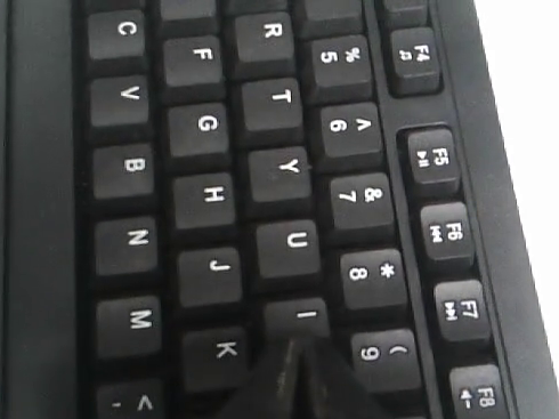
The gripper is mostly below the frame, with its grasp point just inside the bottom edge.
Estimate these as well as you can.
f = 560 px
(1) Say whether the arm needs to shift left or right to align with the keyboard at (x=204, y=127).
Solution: left
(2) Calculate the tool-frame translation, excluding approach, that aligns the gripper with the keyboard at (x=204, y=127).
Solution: left 0.9 in / up 2.1 in
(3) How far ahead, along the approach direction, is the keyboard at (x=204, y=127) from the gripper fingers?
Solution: ~1.6 in
